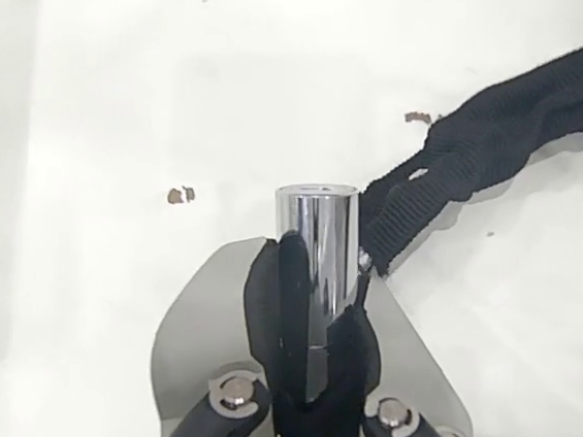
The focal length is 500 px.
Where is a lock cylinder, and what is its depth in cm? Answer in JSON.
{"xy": [318, 231], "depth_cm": 11.0}
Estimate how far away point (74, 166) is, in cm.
16.9
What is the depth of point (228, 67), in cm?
16.9
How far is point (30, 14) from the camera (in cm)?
18.7
